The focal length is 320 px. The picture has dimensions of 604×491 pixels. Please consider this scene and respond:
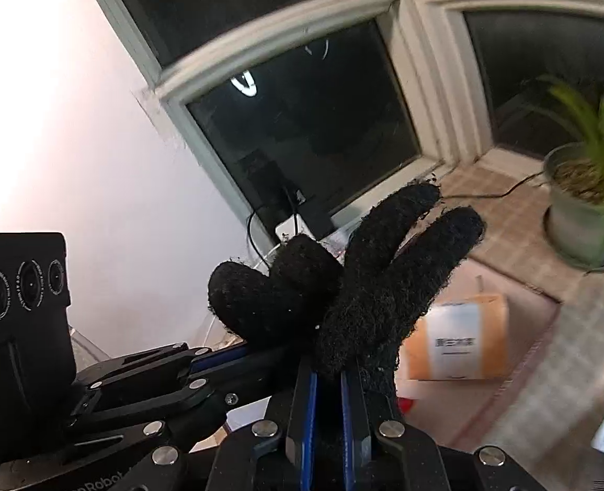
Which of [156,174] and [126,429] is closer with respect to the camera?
[126,429]

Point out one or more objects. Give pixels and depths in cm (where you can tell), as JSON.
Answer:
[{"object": "orange package", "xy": [463, 342], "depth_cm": 26.7}, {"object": "glove", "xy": [367, 296], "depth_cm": 11.2}, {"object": "potted plant", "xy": [597, 200]}]

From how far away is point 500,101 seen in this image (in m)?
0.465

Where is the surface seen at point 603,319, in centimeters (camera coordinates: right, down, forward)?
(35.3, 7.5, 24.8)

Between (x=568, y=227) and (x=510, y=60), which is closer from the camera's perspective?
(x=568, y=227)

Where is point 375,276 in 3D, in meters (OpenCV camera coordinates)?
(0.027, 0.012, 0.118)

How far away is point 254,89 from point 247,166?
11.9cm

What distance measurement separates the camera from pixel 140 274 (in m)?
0.408

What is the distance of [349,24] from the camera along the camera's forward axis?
0.435m

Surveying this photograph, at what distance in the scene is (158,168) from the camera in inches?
14.58

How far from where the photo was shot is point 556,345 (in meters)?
0.266

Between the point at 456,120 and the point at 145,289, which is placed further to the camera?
the point at 456,120

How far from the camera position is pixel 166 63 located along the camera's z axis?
36.6cm

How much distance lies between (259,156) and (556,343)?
0.476m

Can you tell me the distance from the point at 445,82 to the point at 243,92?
345 mm

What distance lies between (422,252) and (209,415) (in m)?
0.091

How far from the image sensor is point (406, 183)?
58.5 cm

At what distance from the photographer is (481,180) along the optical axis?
525 millimetres
